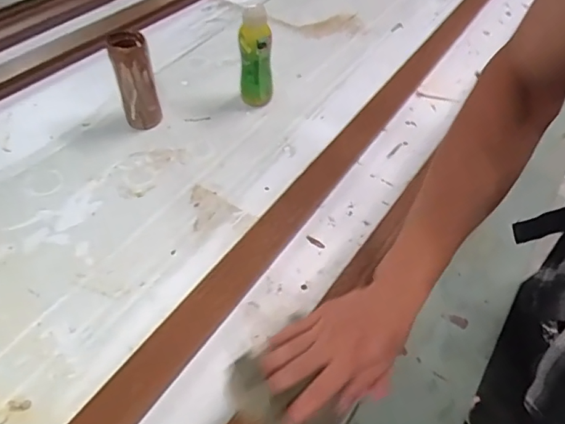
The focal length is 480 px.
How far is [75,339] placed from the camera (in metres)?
0.593

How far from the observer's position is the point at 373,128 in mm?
869

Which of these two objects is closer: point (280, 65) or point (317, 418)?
point (317, 418)

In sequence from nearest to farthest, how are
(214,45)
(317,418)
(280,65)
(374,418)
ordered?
(317,418)
(374,418)
(280,65)
(214,45)

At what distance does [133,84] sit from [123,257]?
0.286 m

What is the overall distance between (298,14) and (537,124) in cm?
88.5

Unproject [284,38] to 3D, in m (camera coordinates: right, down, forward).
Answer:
(0.004, -0.378, 1.032)

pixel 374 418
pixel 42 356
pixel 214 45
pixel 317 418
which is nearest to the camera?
pixel 317 418

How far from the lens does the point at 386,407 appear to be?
1.719 ft

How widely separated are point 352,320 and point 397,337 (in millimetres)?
44

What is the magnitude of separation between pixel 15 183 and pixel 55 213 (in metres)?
0.103

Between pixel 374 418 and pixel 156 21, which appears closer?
pixel 374 418

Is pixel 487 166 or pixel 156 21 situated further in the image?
pixel 156 21

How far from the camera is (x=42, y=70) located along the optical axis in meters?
0.965

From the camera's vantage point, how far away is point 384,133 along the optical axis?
33.85 inches

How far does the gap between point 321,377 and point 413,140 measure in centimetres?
53.0

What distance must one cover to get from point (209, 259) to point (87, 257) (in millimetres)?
164

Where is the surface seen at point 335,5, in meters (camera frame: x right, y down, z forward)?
(0.142, -0.549, 1.253)

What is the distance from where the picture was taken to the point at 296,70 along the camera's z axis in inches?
37.64

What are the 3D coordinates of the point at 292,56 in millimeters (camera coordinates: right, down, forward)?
(22, -320, 977)

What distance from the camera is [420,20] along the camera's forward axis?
1197 millimetres

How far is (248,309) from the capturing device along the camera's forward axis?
2.037 feet

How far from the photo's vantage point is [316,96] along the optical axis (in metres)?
0.926
